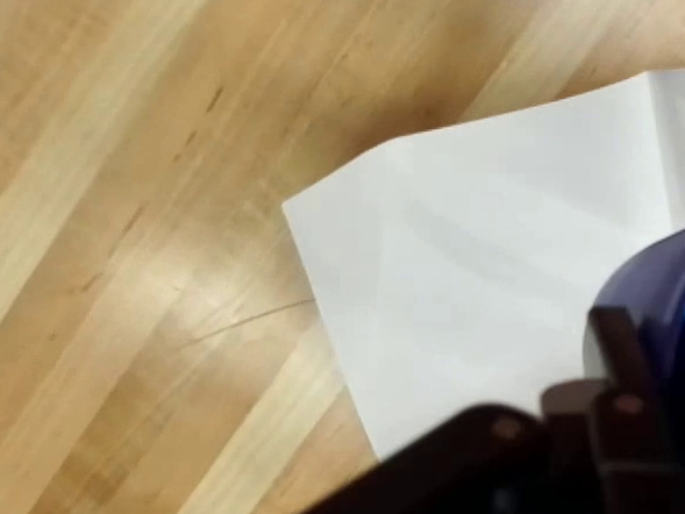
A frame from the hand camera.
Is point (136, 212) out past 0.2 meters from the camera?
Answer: Yes.
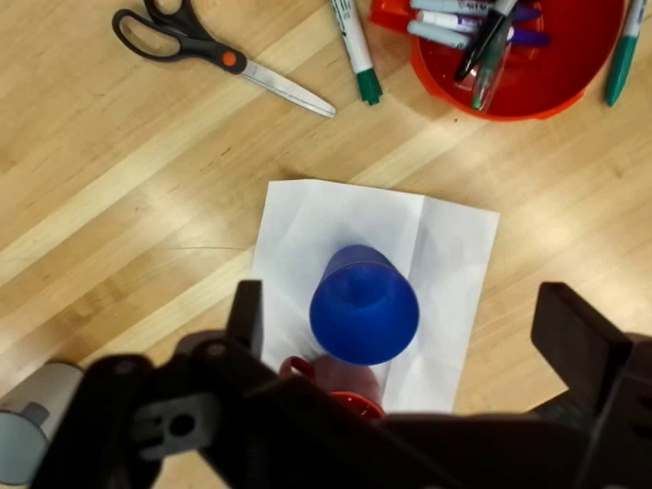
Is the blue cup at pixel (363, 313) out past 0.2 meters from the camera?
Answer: Yes.
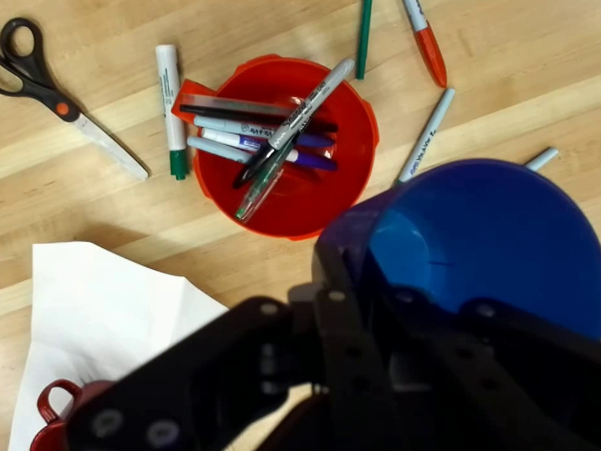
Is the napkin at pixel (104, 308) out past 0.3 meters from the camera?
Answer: Yes.
